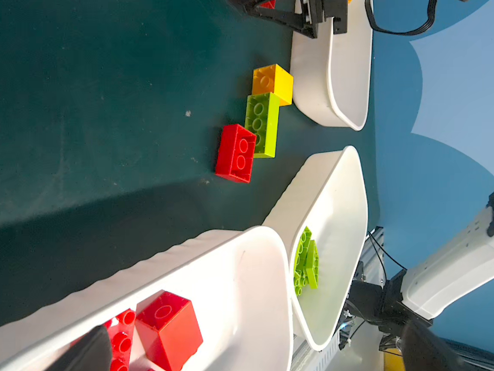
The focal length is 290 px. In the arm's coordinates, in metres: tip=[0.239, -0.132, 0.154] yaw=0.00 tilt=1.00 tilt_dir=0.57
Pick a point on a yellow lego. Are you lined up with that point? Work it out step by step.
Yellow lego: pixel (272, 79)
Going straight down, the gripper lands at: (69, 254)
Offset right in the picture ≈ 0.183 m
Offset up in the picture ≈ 0.139 m
Picture right, in the arm's axes = (cos(yaw), sin(yaw)) = (cos(0.00), sin(0.00)) = (1.000, 0.000)
Picture up, in the arm's axes = (-sin(yaw), cos(yaw)) = (0.000, 1.000)
Move = offset right * picture right + offset up * picture up = 0.183 * (1.000, 0.000) + 0.139 * (0.000, 1.000) = (0.183, 0.139) m
New position = tip + move = (0.239, -0.132) + (0.183, 0.139) = (0.422, 0.007) m
Distance to move = sqrt(0.183^2 + 0.139^2) = 0.230 m
Lined up (within 0.02 m)? 0.230 >= 0.02, so no
